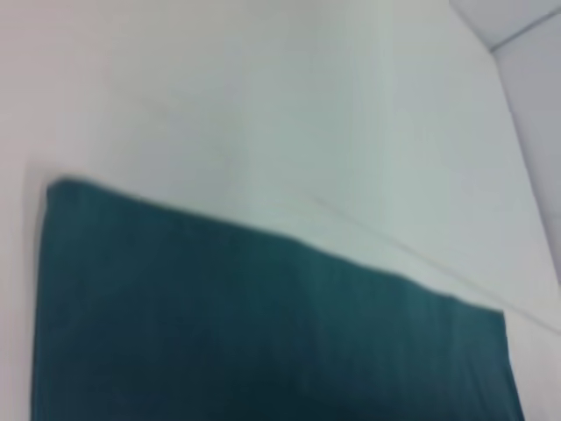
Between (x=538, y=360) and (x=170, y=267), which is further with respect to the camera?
(x=538, y=360)

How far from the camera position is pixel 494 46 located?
42.44 inches

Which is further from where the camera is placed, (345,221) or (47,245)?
(345,221)

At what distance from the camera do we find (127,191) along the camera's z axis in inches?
12.03

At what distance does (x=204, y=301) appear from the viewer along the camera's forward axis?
1.028 ft

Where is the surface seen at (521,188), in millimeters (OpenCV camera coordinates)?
(412, -43, 902)

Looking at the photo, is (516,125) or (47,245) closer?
(47,245)

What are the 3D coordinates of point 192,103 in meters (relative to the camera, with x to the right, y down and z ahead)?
(-0.057, -0.078, 0.373)

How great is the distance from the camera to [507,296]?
26.67 inches

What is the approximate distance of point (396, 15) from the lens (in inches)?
29.48

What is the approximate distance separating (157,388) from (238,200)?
0.472 feet

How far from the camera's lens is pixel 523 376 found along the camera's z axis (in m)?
0.621

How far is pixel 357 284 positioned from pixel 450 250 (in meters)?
0.206

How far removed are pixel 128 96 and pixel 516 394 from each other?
502mm

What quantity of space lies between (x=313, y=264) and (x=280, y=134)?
0.111 metres

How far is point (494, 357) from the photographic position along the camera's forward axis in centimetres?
56.8

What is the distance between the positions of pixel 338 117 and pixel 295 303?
22.0 centimetres

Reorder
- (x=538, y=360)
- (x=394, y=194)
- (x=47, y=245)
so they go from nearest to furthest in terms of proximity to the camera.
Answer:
(x=47, y=245), (x=394, y=194), (x=538, y=360)

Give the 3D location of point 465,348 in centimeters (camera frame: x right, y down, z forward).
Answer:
(18.8, 13.3, 53.1)

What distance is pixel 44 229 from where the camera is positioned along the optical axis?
0.262 m

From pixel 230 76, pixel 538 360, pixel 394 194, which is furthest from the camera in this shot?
pixel 538 360

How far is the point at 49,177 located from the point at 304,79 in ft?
0.940

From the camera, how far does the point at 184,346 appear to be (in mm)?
291
